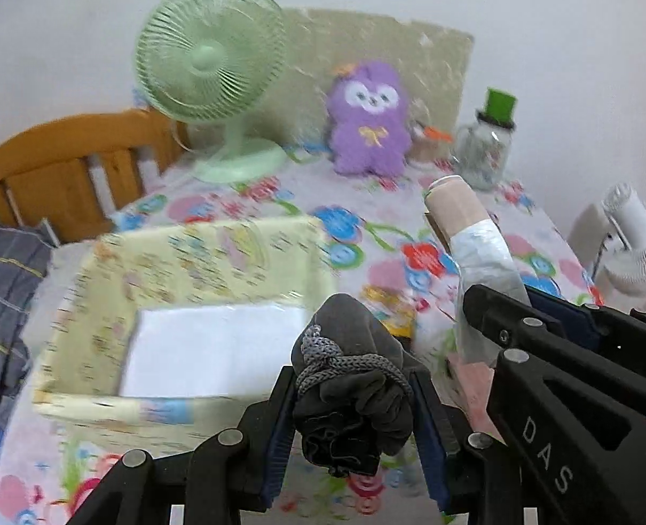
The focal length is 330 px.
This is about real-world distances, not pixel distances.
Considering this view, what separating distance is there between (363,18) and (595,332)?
24.94 inches

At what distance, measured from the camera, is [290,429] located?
0.295ft

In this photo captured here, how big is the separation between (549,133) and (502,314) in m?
0.739

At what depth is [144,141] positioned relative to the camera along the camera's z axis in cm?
61.5

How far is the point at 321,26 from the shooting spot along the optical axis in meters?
0.508

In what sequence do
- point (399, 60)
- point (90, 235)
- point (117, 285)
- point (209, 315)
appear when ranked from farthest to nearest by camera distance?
point (90, 235), point (399, 60), point (209, 315), point (117, 285)

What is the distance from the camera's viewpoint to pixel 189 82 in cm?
37.1

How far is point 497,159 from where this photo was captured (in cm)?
51.0

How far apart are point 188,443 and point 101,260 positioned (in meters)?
0.170

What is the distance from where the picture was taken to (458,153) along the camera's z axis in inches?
22.25

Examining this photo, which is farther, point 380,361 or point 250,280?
point 250,280

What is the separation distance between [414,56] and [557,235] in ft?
1.412

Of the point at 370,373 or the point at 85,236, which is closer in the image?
the point at 370,373

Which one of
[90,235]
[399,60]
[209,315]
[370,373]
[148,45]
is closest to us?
[370,373]

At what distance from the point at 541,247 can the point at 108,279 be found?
563 millimetres

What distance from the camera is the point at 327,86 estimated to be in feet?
1.931

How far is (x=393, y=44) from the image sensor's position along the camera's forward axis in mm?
522

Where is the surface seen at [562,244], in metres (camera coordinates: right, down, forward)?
(0.403, -0.040, 0.449)

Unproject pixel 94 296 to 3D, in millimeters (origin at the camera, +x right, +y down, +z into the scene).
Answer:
(-187, 22, 220)

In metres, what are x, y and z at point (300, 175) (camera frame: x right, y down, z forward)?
(-0.039, -0.149, 0.550)

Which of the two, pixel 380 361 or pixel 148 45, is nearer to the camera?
pixel 380 361

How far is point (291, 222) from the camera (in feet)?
0.834

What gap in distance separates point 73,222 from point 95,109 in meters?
0.352
